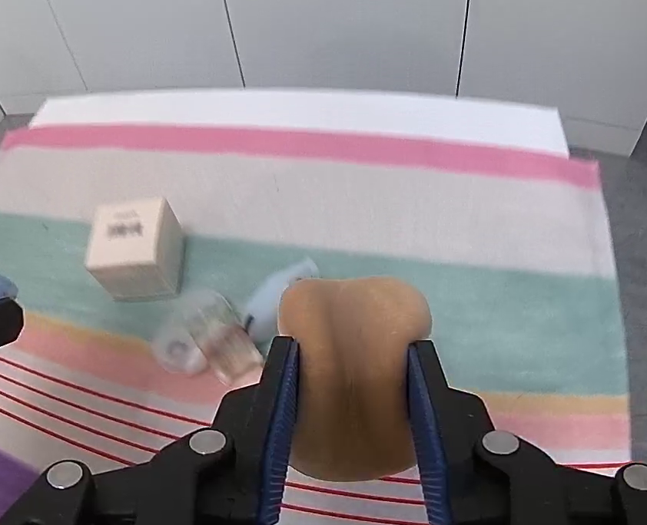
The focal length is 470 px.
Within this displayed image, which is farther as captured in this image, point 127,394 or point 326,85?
point 326,85

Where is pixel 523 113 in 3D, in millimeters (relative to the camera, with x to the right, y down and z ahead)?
(175, -129, 373)

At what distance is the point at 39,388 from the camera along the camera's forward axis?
0.276 meters

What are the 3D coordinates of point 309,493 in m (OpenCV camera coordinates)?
(-0.009, 0.125, 0.234)

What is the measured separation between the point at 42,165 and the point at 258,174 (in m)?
0.228

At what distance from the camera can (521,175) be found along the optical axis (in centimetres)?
33.5

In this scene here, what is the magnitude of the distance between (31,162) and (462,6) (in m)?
0.730

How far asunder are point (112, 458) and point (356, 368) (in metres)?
0.212

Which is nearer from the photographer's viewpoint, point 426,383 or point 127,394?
point 426,383

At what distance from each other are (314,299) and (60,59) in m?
1.231

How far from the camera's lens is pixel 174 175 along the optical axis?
36.6cm

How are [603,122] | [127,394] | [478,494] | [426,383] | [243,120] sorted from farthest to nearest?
[603,122] → [243,120] → [127,394] → [426,383] → [478,494]

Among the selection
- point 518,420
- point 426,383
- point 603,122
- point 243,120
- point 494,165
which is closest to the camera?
point 426,383

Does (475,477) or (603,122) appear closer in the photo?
(475,477)

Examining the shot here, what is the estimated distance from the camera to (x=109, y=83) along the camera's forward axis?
105.9cm

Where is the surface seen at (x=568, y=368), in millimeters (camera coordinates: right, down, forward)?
(147, 66, 254)

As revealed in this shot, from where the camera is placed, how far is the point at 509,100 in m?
0.887

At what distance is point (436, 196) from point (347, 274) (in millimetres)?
90

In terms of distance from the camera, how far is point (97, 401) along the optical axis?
270 millimetres

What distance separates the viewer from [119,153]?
389mm

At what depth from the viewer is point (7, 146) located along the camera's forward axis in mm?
419

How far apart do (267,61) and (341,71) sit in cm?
16.1

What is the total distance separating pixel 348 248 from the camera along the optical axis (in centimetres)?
31.4
